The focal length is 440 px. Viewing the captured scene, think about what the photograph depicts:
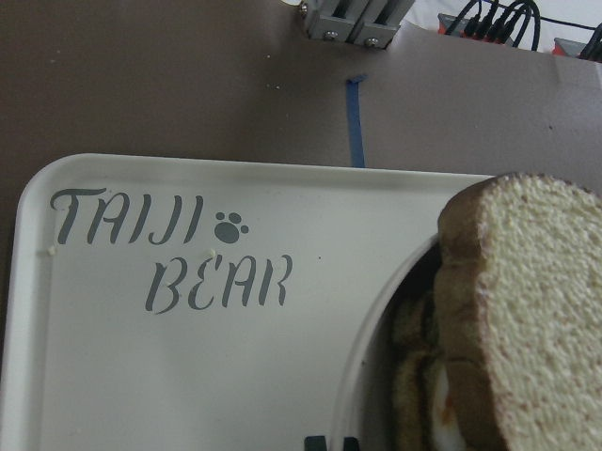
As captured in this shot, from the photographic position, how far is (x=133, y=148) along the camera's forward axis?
250mm

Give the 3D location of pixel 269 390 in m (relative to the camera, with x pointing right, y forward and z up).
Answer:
(-0.017, 0.233, -0.087)

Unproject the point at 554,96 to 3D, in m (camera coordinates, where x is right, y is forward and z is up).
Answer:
(0.214, 0.368, 0.111)

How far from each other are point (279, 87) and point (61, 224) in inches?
6.14

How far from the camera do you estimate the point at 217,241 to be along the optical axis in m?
0.247

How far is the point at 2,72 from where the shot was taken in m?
0.240

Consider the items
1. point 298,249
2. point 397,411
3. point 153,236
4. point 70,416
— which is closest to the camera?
point 397,411

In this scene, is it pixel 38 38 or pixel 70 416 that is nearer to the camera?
pixel 70 416

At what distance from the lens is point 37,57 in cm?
24.8

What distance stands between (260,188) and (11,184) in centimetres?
13.2

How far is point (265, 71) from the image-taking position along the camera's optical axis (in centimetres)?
28.9

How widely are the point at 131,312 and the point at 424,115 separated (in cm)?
23.7

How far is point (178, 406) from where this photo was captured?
21.9 centimetres

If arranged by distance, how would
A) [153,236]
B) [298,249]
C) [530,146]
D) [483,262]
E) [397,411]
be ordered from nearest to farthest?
[483,262], [397,411], [153,236], [298,249], [530,146]

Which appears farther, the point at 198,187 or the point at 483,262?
the point at 198,187

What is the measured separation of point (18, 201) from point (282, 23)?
7.91 inches

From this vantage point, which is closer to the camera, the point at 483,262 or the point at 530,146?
the point at 483,262

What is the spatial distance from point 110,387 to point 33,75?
177mm

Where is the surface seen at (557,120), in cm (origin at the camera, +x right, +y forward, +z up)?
(21.3, 36.1, 8.9)

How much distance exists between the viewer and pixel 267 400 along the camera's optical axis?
0.758ft

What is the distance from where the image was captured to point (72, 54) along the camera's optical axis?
0.254 metres

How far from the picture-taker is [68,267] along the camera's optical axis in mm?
222

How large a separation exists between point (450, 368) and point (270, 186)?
177 millimetres
